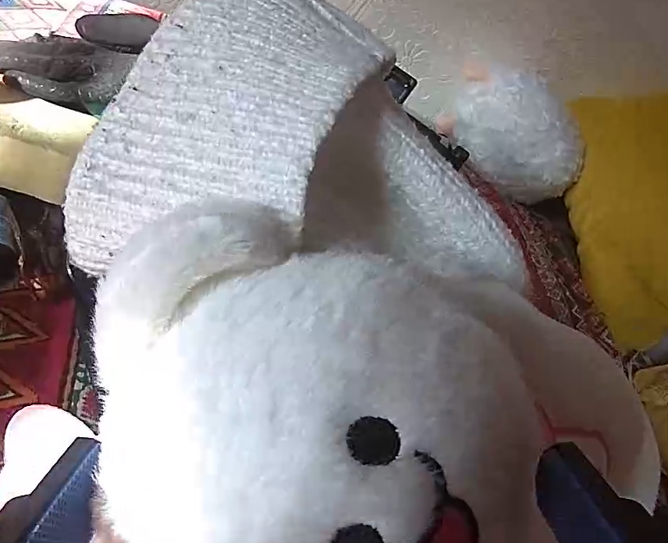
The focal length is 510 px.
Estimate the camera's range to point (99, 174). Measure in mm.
It's roughly 137 mm from the lens.
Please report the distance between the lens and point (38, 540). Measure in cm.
Maybe 6.8 cm.
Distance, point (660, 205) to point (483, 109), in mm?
Looks like 273 mm.
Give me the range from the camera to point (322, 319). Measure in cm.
Close to 9.6 cm.
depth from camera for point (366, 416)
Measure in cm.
8.9 cm or so.
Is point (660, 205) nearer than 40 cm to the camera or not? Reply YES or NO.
NO
